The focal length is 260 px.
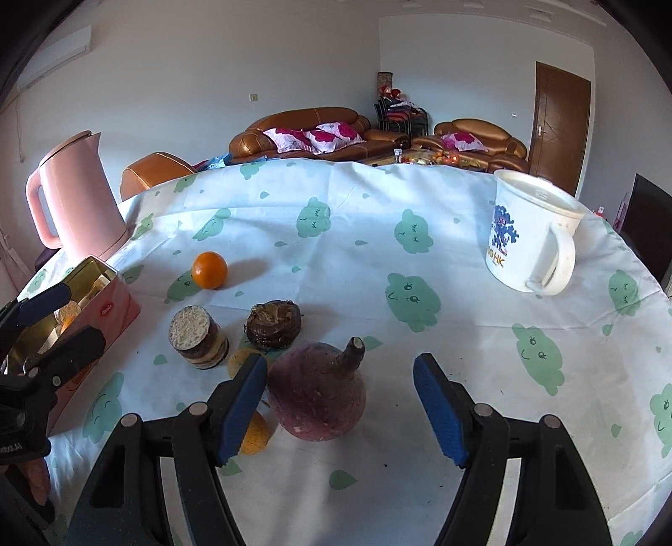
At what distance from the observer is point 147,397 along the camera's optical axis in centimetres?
13.6

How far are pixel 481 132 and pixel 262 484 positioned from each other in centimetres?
383.0

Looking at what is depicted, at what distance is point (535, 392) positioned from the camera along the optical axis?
0.128 m

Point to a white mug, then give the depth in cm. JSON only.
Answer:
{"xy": [529, 239], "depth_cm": 17.1}

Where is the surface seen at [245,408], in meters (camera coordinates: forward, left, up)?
(0.083, 0.034, -0.043)

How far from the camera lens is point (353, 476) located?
10.7cm

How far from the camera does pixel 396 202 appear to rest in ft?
0.965

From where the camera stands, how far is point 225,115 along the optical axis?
202.6 cm

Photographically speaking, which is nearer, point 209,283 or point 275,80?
point 209,283

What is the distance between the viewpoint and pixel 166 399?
138 mm

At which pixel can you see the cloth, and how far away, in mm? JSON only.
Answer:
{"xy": [377, 260], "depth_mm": 247}

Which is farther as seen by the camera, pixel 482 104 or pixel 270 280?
pixel 482 104

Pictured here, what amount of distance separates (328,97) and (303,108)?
1.649ft

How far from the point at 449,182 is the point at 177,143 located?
8.451 ft

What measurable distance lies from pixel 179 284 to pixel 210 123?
8.633 feet

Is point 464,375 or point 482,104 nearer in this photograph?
point 464,375

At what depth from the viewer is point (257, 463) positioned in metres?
0.112

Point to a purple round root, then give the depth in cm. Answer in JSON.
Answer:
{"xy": [319, 394], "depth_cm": 10.0}

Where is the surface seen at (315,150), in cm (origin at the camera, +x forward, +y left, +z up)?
(222.8, 22.9, 133.7)

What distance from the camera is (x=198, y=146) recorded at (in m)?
1.990
